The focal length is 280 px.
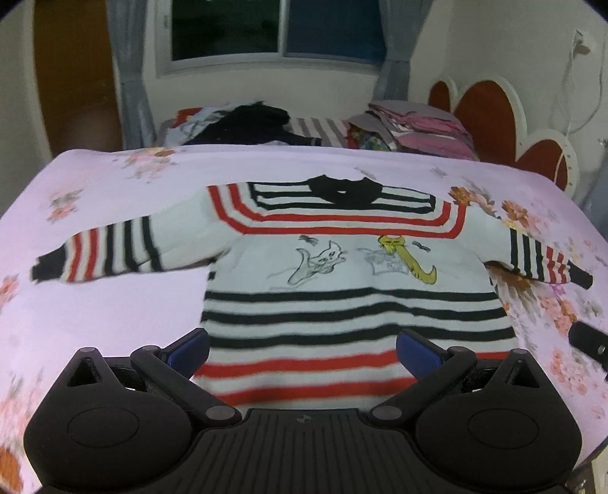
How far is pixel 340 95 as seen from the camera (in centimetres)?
181.0

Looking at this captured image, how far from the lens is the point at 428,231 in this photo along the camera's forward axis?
0.49m

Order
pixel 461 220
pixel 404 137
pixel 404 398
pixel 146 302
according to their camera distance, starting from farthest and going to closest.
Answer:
pixel 404 137 > pixel 461 220 > pixel 146 302 > pixel 404 398

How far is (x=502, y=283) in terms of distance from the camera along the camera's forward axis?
411 millimetres

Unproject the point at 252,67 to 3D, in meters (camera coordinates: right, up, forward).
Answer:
(-0.362, 1.359, 1.618)

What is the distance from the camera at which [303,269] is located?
0.40 m

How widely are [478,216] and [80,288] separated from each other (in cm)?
76.0

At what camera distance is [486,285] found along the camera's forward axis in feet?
1.29

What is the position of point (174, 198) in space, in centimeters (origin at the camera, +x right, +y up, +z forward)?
(-25.7, 12.6, 51.0)

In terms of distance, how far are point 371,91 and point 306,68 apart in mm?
511

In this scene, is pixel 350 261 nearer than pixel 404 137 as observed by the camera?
Yes

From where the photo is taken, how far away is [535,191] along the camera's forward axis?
676mm

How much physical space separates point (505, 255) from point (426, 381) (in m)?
0.52

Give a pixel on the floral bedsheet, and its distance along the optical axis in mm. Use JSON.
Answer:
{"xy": [114, 304], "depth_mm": 325}

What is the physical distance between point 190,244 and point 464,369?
41.0 cm

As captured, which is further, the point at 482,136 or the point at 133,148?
the point at 133,148

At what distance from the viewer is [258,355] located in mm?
301

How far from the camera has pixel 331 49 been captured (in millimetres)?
1611
